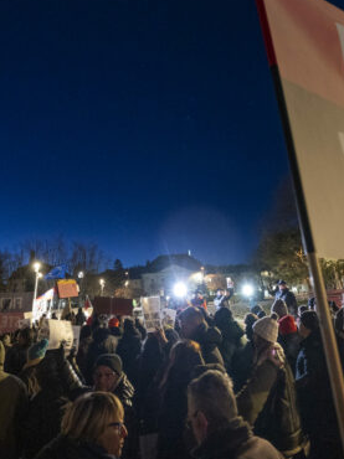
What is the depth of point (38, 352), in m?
4.691
